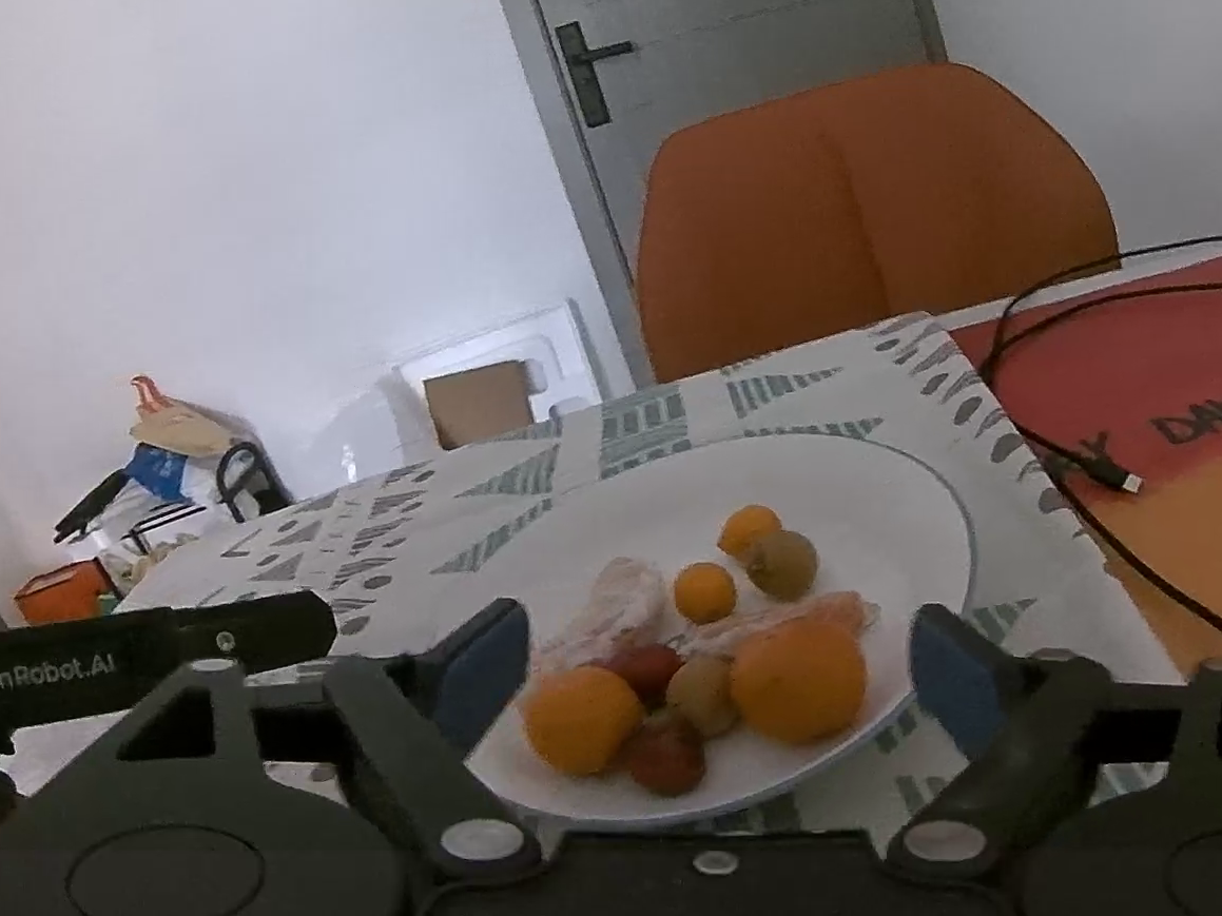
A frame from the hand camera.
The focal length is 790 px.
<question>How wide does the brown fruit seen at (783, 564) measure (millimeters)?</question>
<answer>approximately 27 mm</answer>
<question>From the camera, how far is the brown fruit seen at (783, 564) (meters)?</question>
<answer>approximately 0.292 m</answer>
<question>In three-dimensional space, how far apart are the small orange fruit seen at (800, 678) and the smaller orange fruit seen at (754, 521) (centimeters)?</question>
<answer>approximately 10.3 cm</answer>
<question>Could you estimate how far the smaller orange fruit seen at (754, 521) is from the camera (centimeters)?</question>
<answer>approximately 31.5 cm</answer>
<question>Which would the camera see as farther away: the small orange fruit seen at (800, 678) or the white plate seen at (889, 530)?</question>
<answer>the white plate</answer>
